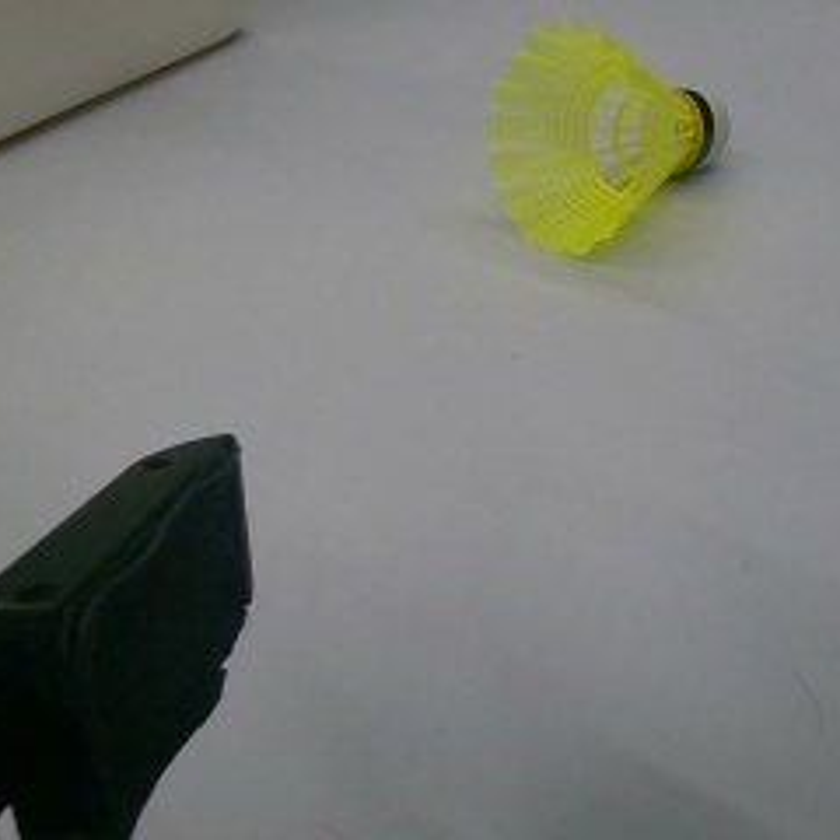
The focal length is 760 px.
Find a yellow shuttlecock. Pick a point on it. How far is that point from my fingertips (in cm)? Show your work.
Where the fingertips would meet: at (556, 464), depth ≈ 11.2 cm
Yellow shuttlecock: at (596, 131), depth ≈ 25.6 cm
Forward = object depth − fingertip depth = 25.6 − 11.2 = 14.4 cm
Right of the fingertips ≈ 2.5 cm
Down from the fingertips ≈ -10.4 cm
Straight-line distance = √(forward² + right² + down²) = √(14.4² + 2.5² + (-10.4)²) = 17.9 cm
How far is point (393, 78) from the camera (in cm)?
35.5
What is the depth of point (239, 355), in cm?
21.5
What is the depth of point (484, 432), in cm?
18.6
